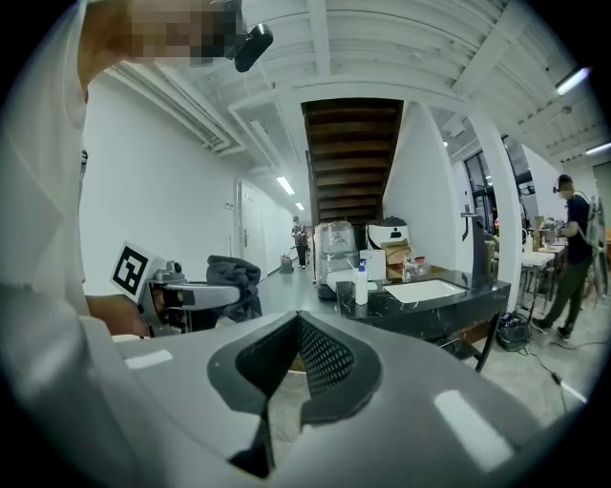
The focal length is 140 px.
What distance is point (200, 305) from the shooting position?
145 millimetres

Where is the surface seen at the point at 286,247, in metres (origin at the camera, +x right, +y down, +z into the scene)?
(-0.587, 0.249, 4.759)

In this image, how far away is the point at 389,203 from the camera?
226.2 cm

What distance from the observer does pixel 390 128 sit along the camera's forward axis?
1.464m

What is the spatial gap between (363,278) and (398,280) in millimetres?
456

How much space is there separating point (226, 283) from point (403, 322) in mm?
603

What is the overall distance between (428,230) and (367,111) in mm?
1609

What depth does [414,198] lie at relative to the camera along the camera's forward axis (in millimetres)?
1559

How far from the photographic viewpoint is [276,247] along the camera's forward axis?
4007 mm

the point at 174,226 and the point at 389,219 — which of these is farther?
the point at 389,219

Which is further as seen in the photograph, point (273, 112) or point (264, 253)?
point (264, 253)

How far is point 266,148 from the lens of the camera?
2.034m

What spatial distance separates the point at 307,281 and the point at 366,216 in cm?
181.7

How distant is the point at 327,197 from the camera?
2.575 metres

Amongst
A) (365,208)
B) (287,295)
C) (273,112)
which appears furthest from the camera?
(365,208)

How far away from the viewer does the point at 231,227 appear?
7.001 ft

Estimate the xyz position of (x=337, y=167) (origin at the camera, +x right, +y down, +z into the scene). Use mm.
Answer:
(499, -1103, 2020)

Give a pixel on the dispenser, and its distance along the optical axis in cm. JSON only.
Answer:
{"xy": [362, 285], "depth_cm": 59.0}
